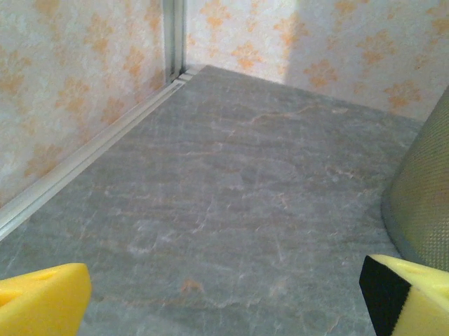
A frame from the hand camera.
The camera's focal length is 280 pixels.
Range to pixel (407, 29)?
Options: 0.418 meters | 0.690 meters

0.418 meters

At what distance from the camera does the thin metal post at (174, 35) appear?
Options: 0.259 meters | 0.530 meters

0.530 meters

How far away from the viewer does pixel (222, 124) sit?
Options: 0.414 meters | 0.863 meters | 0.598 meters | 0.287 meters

0.414 meters

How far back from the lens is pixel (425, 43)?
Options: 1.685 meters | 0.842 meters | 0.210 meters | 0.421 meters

0.421 meters

